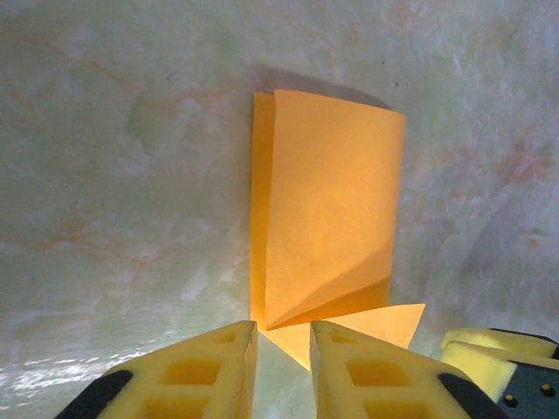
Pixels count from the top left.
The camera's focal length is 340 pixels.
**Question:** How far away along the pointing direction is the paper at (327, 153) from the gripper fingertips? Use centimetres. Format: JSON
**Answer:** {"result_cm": 8.8}

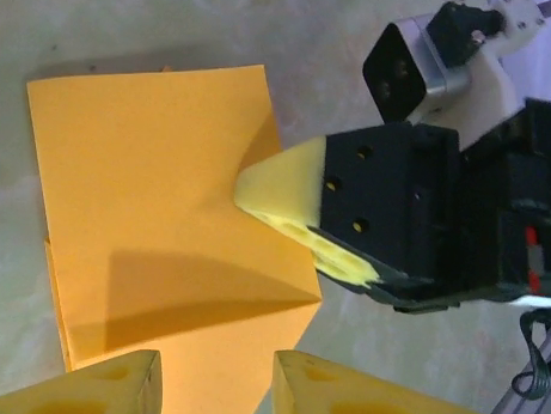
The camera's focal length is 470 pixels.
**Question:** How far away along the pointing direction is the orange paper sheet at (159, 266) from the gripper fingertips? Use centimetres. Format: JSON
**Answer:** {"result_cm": 6.8}

